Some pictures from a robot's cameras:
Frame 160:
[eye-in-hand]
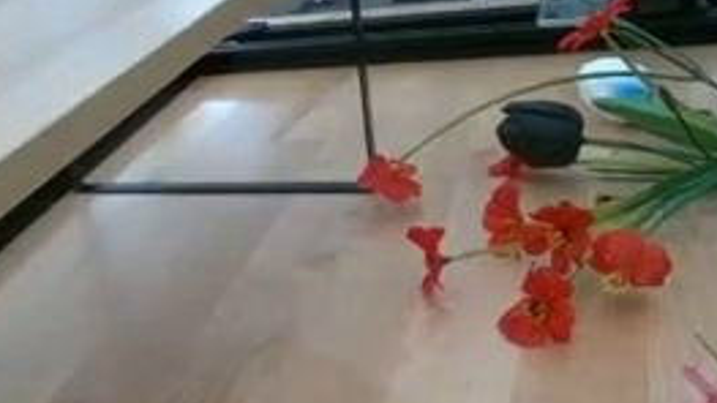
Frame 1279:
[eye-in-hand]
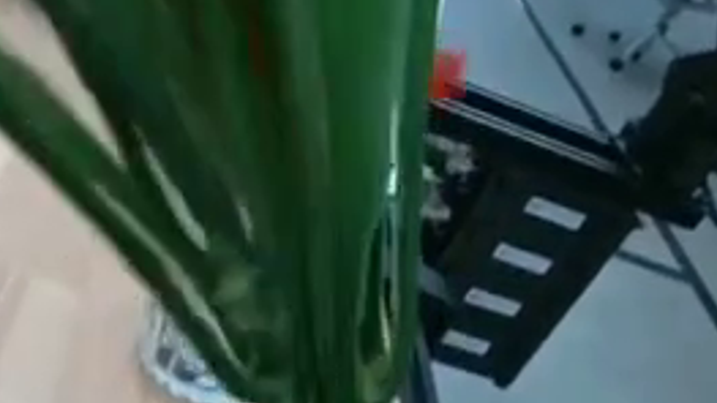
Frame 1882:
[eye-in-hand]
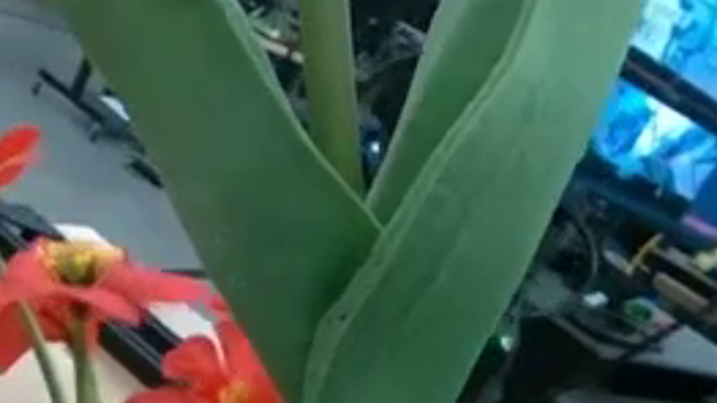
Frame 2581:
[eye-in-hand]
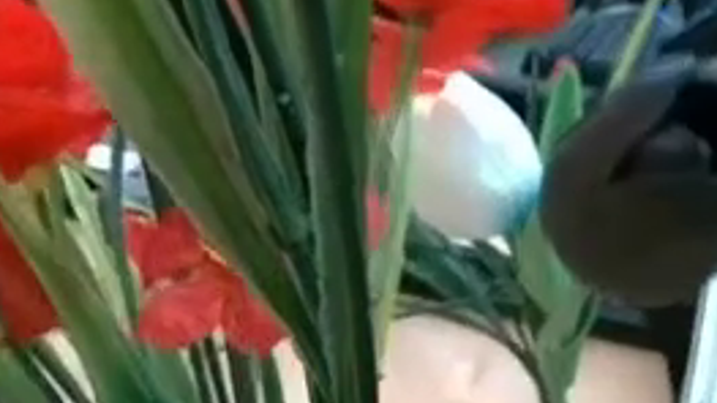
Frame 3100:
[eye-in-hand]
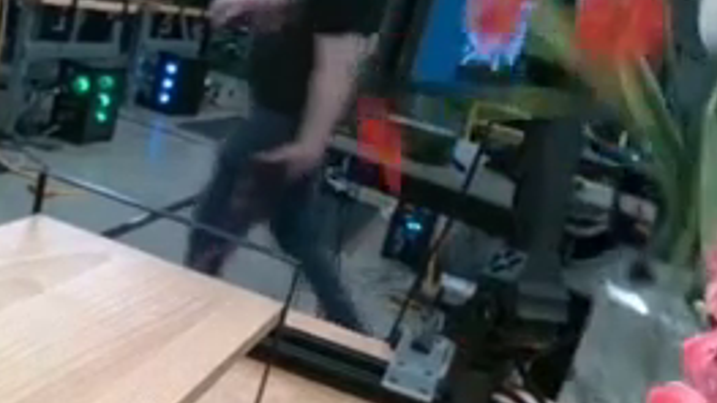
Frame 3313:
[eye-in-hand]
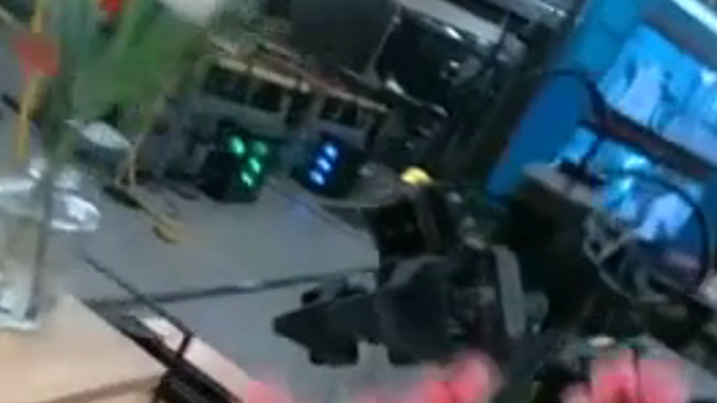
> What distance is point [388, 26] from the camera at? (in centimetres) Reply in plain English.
The z-distance from the camera to point [388, 26] is 512.4 cm.
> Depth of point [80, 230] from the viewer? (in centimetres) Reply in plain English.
Relative to the camera, point [80, 230] sits at a depth of 52.3 cm.
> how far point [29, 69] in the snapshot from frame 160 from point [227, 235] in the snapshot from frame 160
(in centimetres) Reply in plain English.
Going straight from point [29, 69] in the snapshot from frame 160 to point [227, 235] in the snapshot from frame 160 covers 22.7 cm.
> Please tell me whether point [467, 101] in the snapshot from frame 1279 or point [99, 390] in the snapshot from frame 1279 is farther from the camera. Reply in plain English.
Of the pair point [467, 101] in the snapshot from frame 1279 and point [99, 390] in the snapshot from frame 1279, the one farther out is point [467, 101] in the snapshot from frame 1279.
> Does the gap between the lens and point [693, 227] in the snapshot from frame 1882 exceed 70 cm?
Yes
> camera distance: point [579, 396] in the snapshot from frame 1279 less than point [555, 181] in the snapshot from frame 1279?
No
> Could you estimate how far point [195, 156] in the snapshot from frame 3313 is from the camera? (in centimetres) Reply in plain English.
Relative to the camera, point [195, 156] in the snapshot from frame 3313 sits at a depth of 501.0 cm.
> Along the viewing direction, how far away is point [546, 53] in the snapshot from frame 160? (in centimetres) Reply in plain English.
The distance from the camera to point [546, 53] in the snapshot from frame 160 is 70.2 cm.
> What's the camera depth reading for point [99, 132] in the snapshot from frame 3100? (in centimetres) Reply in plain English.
As far as I can tell, point [99, 132] in the snapshot from frame 3100 is 495.9 cm from the camera.
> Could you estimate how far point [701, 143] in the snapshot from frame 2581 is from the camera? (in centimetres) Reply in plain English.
Looking through the camera, point [701, 143] in the snapshot from frame 2581 is about 13.1 cm away.
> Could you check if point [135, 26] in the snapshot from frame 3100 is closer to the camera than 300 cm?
No
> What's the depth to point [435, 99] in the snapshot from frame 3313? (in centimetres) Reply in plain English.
Along the camera's viewing axis, point [435, 99] in the snapshot from frame 3313 is 515.1 cm out.
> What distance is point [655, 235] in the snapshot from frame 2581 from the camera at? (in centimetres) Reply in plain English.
Point [655, 235] in the snapshot from frame 2581 lies at roughly 14.0 cm from the camera.
